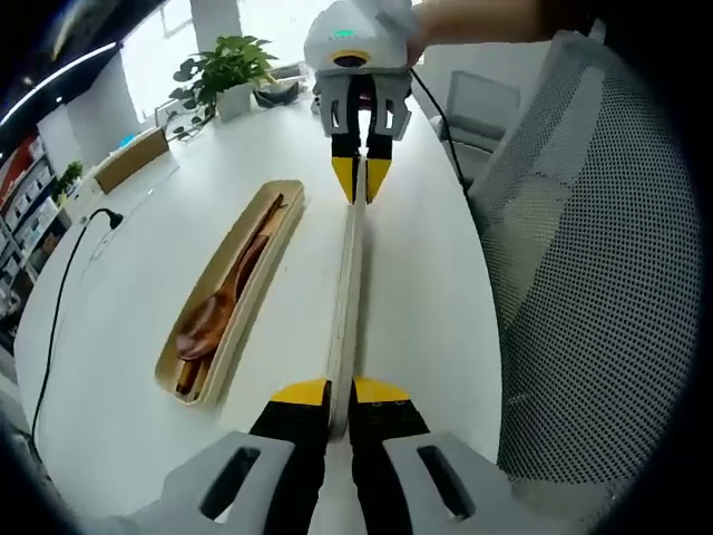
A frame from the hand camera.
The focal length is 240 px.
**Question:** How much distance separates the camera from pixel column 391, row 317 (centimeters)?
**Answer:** 16.8

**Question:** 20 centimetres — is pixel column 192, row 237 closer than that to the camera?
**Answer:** No.

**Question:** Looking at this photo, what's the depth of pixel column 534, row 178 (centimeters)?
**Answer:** 17.1

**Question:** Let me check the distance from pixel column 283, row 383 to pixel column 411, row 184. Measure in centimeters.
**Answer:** 25.9

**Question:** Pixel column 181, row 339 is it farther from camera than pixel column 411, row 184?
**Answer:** No.

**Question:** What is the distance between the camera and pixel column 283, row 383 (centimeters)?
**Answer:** 13.9

